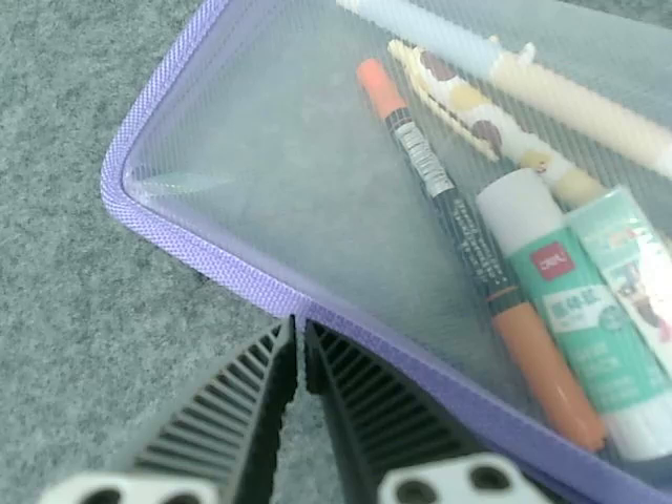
So is point x=437, y=219 further from the camera than 37 cm, would you say? -> Nope
nearer the camera? point x=414, y=264 or point x=59, y=137 -> Point x=414, y=264
Point x=654, y=338 — depth? -> About 12.5 cm
What's the z-distance of point x=208, y=284 from the camera? -> About 16.9 cm
Let me know the depth of point x=403, y=83. -> About 17.7 cm
What depth would a depth sensor at the camera report for point x=46, y=79? -> About 20.9 cm
Please compute the straight-line distance between point x=208, y=284 and point x=46, y=79. -> About 12.6 cm
Please compute the straight-line distance between point x=59, y=137 and point x=403, y=83. -> About 14.3 cm
